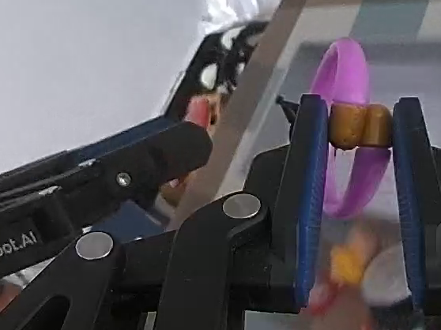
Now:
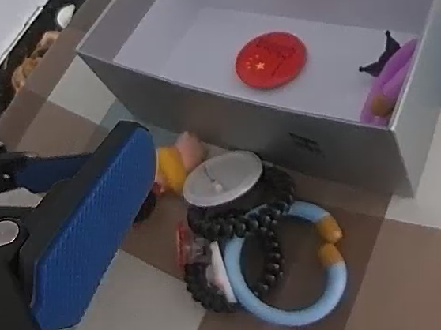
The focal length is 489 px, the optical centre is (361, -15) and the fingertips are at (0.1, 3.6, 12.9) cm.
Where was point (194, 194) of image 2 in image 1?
[374, 290]
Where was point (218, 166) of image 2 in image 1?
[393, 258]
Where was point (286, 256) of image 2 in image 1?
out of view
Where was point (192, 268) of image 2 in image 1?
out of view
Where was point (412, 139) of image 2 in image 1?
out of view
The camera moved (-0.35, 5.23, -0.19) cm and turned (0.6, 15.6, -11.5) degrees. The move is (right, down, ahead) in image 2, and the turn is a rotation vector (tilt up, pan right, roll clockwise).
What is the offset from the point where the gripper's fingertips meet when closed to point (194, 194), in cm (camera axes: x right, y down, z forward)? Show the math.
Match in image 1: (374, 290)
Lens distortion: too large to triangulate
Depth by eye ≈ 20.5 cm
Right of the camera ≈ -7.9 cm
Down from the camera ≈ 9.8 cm
Offset = (right, down, depth) - fingertips = (-7.9, 9.8, 20.5) - (0.1, 3.6, 12.9) = (-8.0, 6.2, 7.6) cm
Would the fingertips close on that exact spot? no
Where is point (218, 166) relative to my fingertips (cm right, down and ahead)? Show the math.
Match in image 1: (393, 258)
Lens distortion: too large to triangulate
Depth by eye ≈ 22.4 cm
Right of the camera ≈ -7.1 cm
Down from the camera ≈ 9.0 cm
Offset = (right, down, depth) - fingertips = (-7.1, 9.0, 22.4) - (0.1, 3.6, 12.9) = (-7.2, 5.4, 9.5) cm
Would the fingertips close on that exact spot? no
